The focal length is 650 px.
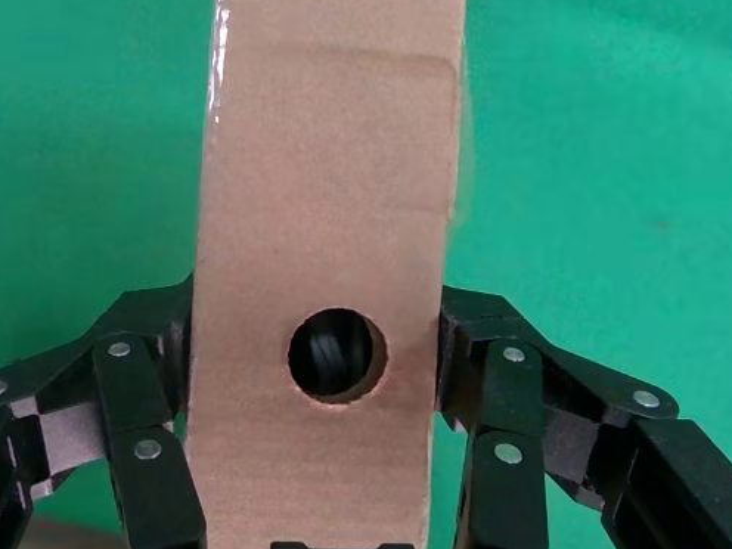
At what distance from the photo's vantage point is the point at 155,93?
349 mm

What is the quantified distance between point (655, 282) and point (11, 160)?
0.383 m

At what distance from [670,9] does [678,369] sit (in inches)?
8.50

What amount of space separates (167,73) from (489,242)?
0.211 m

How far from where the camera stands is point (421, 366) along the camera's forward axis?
0.134 metres

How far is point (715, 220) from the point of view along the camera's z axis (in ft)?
1.365

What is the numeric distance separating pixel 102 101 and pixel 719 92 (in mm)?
366

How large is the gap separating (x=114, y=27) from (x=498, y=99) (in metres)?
0.227

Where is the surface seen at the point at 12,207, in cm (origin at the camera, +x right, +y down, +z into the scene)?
(-19.8, -3.7, 33.5)

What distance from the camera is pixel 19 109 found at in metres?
0.336

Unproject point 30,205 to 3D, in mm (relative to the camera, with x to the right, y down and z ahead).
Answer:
(-188, -38, 337)

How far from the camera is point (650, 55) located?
40.7cm

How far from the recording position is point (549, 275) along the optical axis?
0.400 m

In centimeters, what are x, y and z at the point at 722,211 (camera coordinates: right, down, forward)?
(21.1, -3.8, 41.7)

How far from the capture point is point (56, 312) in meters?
0.339

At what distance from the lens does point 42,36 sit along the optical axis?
337 mm

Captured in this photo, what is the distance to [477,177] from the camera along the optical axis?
391 millimetres

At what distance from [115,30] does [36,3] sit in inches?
1.88
